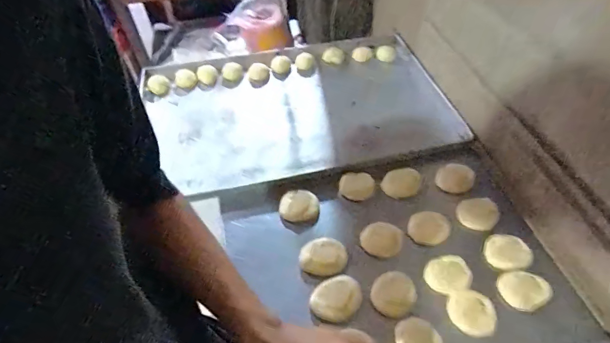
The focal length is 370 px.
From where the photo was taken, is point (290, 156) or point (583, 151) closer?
point (583, 151)

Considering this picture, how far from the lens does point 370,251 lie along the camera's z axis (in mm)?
670

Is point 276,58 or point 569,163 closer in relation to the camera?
point 569,163

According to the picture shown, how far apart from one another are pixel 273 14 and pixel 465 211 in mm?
1006

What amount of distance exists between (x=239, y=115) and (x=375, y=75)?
380mm

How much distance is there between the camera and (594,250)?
571 mm

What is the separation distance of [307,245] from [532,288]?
0.382m

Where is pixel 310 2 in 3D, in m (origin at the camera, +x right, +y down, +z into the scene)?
(0.021, -0.603, 1.366)

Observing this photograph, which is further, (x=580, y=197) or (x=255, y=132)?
(x=255, y=132)

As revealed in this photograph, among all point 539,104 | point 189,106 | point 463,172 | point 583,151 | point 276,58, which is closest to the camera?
point 583,151

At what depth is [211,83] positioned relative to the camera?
1.008 metres

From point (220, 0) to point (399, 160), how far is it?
1.324 m

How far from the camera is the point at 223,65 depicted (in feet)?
3.430

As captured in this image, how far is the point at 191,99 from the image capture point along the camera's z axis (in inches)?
38.05

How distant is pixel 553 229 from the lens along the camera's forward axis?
2.135 ft

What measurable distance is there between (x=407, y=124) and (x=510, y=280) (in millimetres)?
414

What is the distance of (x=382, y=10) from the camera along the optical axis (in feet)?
3.936

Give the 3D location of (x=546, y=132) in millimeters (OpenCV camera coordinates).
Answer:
(427, -70, 642)

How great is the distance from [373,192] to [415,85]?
374 millimetres

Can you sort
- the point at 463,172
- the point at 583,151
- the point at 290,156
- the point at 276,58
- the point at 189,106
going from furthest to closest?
the point at 276,58 → the point at 189,106 → the point at 290,156 → the point at 463,172 → the point at 583,151

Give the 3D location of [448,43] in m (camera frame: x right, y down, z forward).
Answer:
(0.350, -0.312, 0.906)

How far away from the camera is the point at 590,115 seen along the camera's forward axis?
55.1 centimetres

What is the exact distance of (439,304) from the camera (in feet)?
1.936
